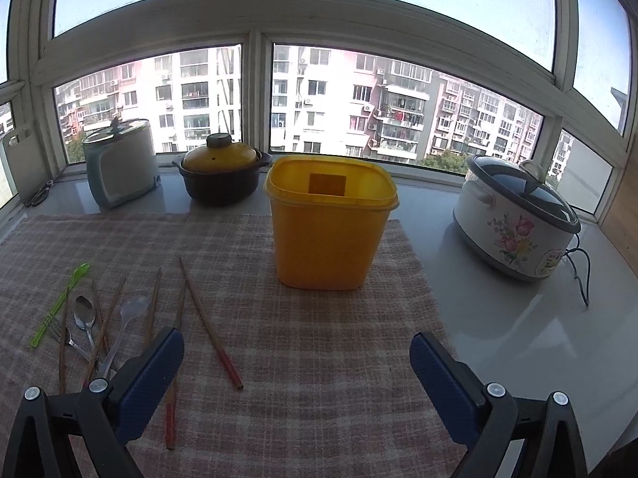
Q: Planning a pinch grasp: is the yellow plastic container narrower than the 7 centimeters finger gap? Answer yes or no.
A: no
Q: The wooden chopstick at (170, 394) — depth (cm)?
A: 22.4 centimeters
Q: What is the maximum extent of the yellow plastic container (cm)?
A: 17.1 centimeters
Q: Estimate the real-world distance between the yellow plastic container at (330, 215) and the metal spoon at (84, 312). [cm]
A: 33.6 centimeters
